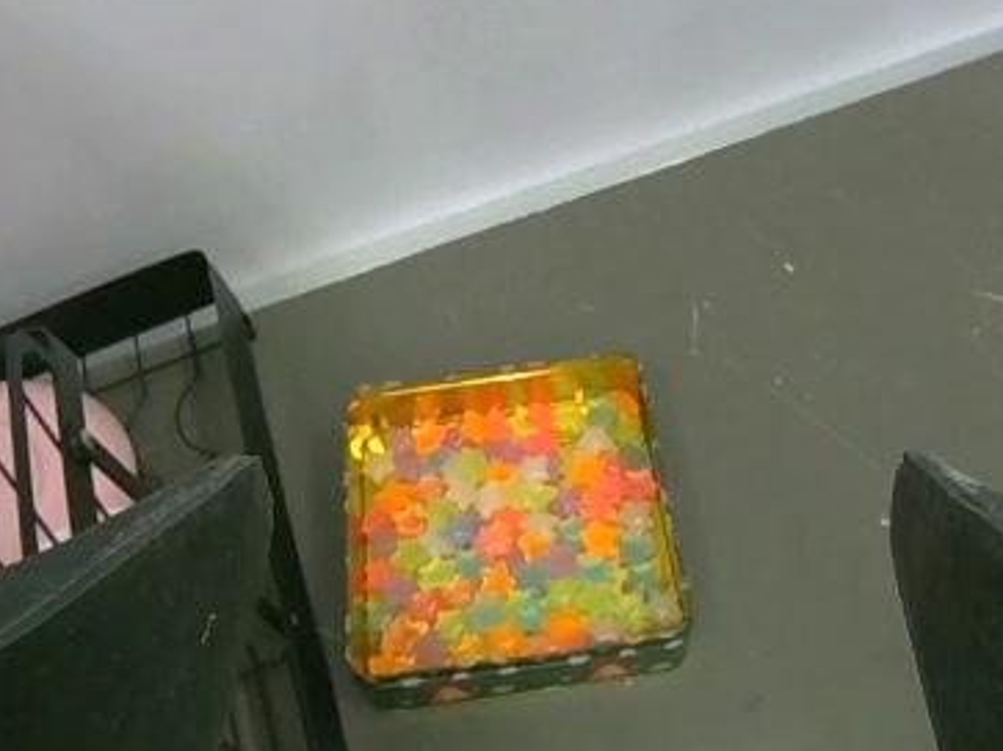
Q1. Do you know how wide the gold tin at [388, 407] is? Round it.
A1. 18 cm

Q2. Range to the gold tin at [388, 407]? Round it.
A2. 64 cm

